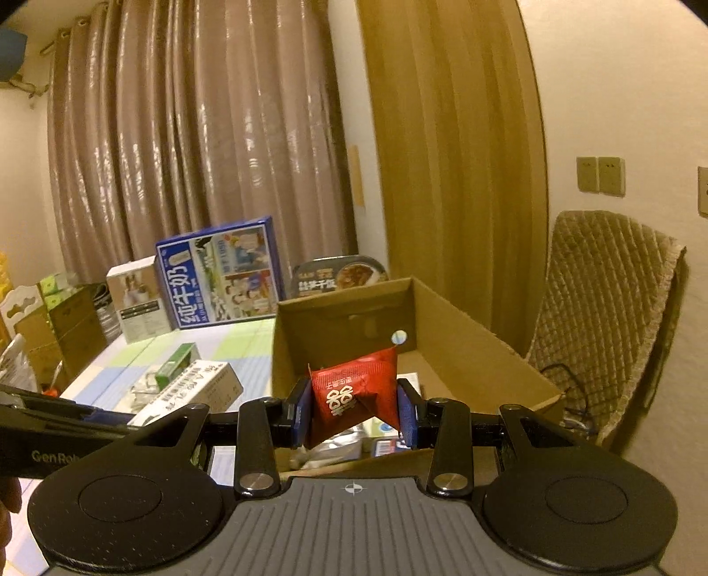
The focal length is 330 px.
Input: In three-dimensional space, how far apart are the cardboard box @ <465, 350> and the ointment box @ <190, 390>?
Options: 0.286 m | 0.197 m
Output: 0.286 m
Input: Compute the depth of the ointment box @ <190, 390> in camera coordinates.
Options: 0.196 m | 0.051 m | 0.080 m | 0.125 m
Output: 0.196 m
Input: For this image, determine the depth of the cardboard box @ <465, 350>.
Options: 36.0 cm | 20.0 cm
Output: 36.0 cm
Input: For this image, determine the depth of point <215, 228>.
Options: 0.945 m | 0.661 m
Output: 0.661 m
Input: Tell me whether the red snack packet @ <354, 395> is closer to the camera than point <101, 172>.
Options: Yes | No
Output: Yes
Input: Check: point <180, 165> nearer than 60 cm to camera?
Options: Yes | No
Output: No
